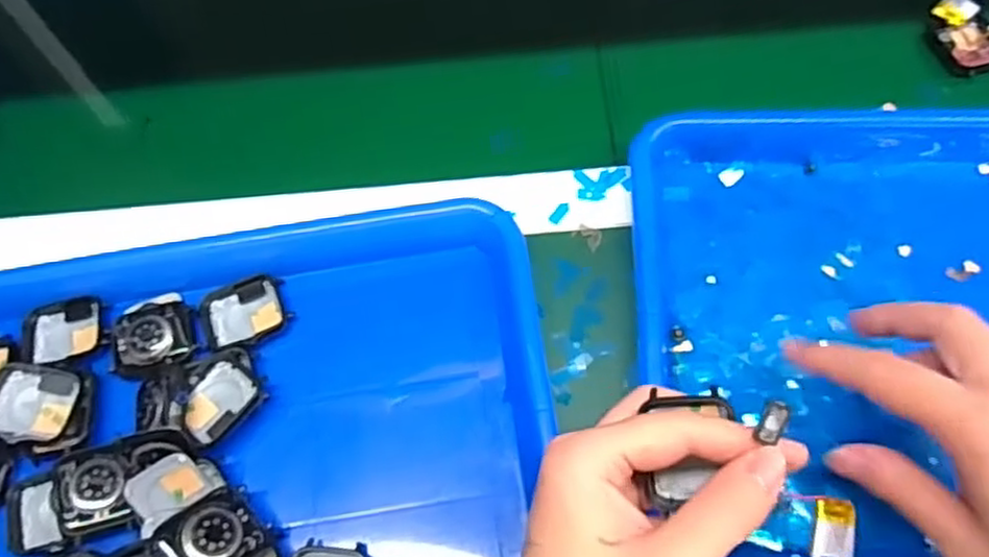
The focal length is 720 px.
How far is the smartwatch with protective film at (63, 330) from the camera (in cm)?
40.4
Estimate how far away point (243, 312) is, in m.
0.40
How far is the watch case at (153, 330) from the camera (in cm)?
39.7
